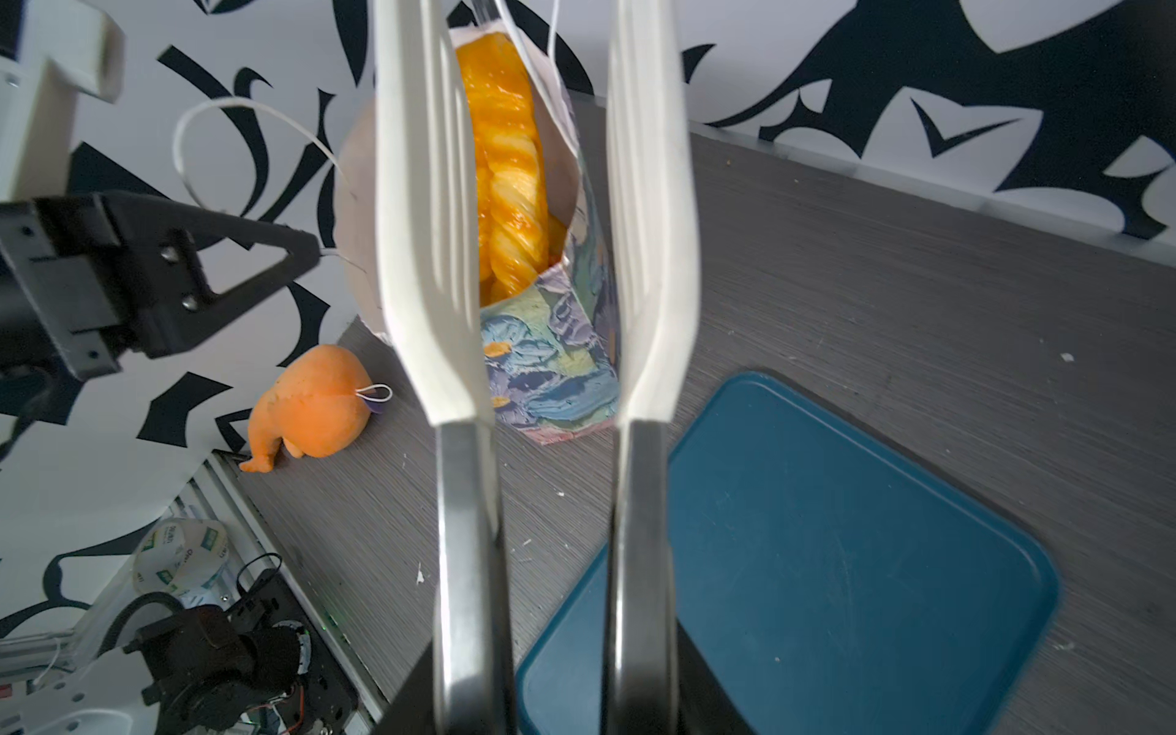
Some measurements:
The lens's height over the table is 426 millimeters.
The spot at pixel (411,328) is 384 millimeters above the table.
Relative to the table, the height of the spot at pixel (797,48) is 88 millimeters.
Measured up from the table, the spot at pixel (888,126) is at 29 millimeters.
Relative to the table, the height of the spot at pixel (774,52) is 81 millimeters.
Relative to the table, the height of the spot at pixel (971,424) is 0 millimeters.
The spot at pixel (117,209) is 349 millimeters above the table.
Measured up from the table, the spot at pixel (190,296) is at 313 millimeters.
